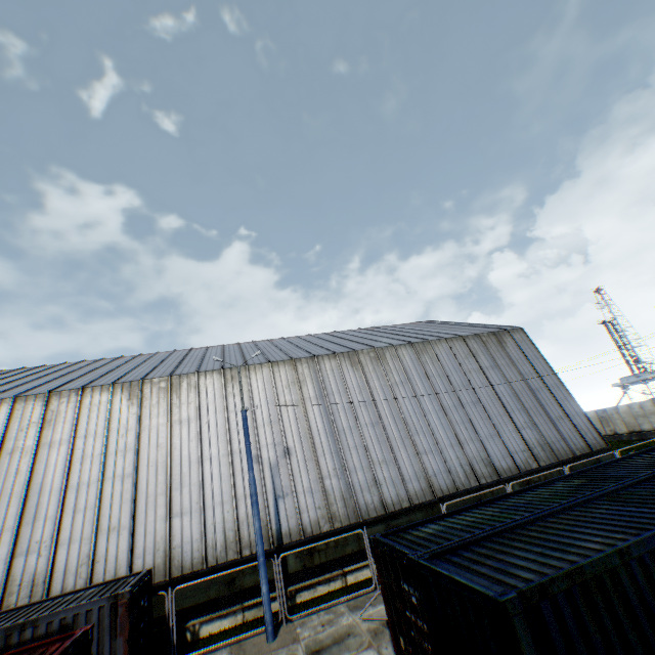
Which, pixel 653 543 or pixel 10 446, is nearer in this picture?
pixel 653 543

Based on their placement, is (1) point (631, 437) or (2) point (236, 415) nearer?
(2) point (236, 415)

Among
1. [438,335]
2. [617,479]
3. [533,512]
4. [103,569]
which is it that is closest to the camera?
[533,512]

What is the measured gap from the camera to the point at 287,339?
105 feet

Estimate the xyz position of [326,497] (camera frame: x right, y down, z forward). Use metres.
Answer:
(-0.03, 8.59, 16.52)

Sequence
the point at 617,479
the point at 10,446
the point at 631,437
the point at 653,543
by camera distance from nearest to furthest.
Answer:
1. the point at 653,543
2. the point at 617,479
3. the point at 10,446
4. the point at 631,437

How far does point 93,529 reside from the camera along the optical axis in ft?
46.5

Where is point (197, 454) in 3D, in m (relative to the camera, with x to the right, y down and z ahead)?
(-6.64, 6.49, 16.67)

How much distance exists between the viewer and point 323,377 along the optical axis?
2064cm

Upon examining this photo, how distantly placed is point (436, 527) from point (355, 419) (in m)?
10.6

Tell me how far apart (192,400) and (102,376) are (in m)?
6.97

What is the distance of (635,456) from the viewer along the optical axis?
11.7 meters

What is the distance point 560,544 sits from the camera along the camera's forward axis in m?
5.90

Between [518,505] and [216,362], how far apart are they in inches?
722

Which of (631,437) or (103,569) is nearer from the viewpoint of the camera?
(103,569)

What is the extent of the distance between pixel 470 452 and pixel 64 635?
61.2 feet

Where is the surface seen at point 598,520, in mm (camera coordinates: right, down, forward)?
(5486, 3909, 6637)

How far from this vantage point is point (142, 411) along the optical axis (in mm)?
17469

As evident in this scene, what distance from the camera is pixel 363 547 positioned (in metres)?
15.7

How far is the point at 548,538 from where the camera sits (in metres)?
6.31

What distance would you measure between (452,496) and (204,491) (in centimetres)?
1286

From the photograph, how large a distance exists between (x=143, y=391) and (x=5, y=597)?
9.05 m

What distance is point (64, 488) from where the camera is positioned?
1478cm
